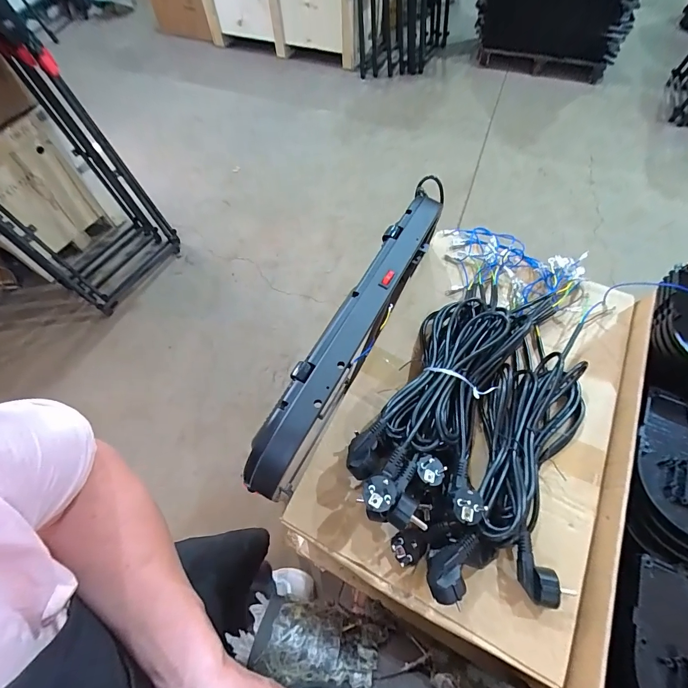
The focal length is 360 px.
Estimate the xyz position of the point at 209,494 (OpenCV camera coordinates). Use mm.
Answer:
(-499, 555, 1329)

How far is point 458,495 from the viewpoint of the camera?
1.263 feet

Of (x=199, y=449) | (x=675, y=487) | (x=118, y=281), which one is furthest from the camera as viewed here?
(x=118, y=281)

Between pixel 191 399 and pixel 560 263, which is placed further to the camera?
pixel 191 399

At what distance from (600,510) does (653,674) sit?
15.6 cm

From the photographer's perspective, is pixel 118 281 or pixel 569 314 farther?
pixel 118 281

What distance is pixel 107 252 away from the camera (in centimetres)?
195.7

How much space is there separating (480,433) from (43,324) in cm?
206.3

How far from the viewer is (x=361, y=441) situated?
0.42 meters

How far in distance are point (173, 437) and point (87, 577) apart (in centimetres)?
124.6

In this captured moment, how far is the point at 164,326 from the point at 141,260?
0.46 meters

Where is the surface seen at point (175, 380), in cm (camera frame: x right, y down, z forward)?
(-75.1, 16.3, 160.1)

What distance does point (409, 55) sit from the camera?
2054mm

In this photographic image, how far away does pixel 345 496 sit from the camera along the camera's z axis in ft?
1.49

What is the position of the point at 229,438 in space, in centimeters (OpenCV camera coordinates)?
(-44.2, 36.6, 139.2)

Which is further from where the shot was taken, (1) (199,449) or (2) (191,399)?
(2) (191,399)

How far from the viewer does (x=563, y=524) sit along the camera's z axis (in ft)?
1.43

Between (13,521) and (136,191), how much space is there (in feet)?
6.18

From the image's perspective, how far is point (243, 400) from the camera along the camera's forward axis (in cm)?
151.5

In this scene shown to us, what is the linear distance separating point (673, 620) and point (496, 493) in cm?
24.1

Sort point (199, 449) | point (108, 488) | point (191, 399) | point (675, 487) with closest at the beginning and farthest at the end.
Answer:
point (108, 488) < point (675, 487) < point (199, 449) < point (191, 399)

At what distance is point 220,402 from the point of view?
60.21 inches

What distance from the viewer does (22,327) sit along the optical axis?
172.1cm
